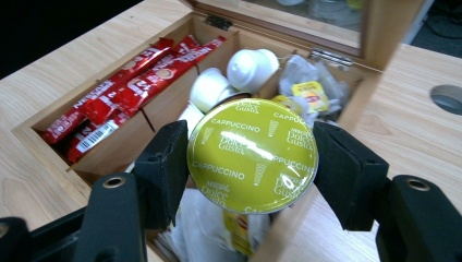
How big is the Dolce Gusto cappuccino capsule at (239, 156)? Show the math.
Actual size ~ 4.7 cm
Edge pixels: (187, 156), (317, 156)
Apparent size = 317 - 187 = 130 px
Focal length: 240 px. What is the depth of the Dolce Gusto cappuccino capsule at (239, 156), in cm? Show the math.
Distance from the camera = focal length * actual size / apparent size = 240 * 4.7 / 130 = 8.7 cm
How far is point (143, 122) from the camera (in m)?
0.205
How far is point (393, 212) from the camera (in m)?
0.063
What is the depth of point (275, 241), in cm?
13.0
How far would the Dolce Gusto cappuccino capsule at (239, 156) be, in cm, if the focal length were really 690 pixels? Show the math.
Distance from the camera = focal length * actual size / apparent size = 690 * 4.7 / 130 = 24.9 cm
